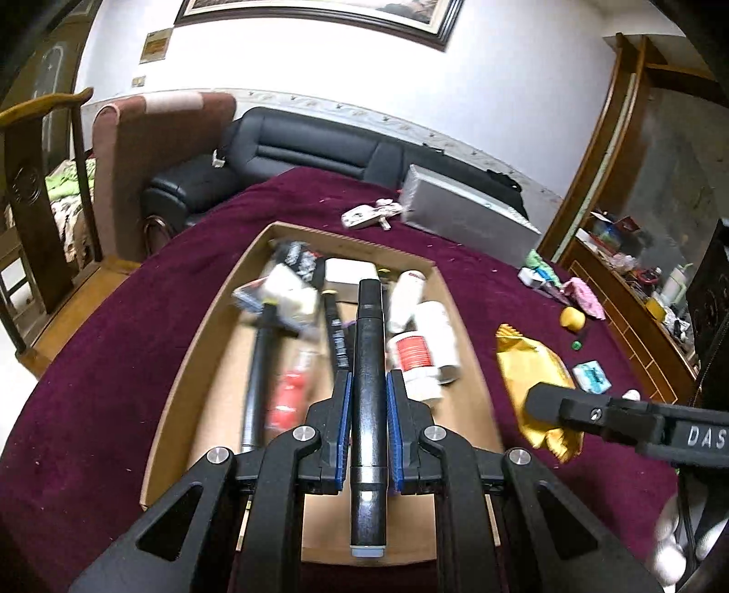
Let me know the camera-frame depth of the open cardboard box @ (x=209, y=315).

Maybe 16.5 cm.

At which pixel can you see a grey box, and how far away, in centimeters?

(x=465, y=210), 47.4 cm

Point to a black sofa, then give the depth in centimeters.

(x=319, y=146), 128.6 cm

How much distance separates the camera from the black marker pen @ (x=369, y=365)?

11.8 cm or so.

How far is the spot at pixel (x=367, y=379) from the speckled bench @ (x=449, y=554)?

I can't see the speckled bench here.

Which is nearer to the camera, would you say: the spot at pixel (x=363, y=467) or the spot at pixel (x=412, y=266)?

That would be the spot at pixel (x=363, y=467).

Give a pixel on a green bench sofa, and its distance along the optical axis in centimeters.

I can't spot any green bench sofa.

